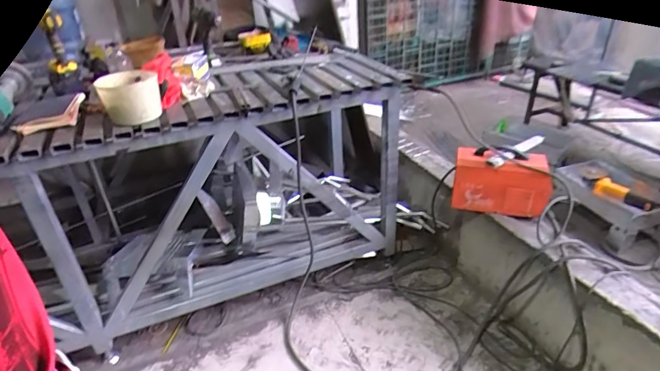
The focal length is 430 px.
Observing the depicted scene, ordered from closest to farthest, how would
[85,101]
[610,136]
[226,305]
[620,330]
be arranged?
[620,330], [85,101], [226,305], [610,136]

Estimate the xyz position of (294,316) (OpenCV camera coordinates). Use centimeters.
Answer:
(-13.9, 51.1, 167.9)

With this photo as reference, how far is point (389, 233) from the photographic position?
1924mm

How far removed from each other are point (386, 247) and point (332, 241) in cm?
26.4

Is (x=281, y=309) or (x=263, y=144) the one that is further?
(x=281, y=309)

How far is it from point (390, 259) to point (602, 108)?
1.484 meters

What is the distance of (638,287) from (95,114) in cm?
167.6

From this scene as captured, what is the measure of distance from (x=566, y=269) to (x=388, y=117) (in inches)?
29.03

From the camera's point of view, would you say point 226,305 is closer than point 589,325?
No

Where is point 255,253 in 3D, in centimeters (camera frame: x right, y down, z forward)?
(-30.3, 27.6, 175.5)

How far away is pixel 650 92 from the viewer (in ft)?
5.676

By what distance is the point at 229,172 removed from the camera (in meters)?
2.035

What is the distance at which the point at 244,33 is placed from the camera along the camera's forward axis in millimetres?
1779

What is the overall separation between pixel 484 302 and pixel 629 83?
110.3 centimetres

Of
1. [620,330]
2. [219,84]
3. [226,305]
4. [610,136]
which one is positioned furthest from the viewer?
[610,136]

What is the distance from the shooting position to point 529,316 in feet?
4.866

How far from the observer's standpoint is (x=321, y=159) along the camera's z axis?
2.284 metres

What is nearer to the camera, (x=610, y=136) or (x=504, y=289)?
(x=504, y=289)

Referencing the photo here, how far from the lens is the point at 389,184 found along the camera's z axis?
66.17 inches

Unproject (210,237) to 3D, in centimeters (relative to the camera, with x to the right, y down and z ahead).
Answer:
(-49.5, 21.4, 178.0)

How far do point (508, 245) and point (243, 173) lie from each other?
1.051 meters

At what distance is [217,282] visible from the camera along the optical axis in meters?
1.656

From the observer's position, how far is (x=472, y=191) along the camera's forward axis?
155.3 cm
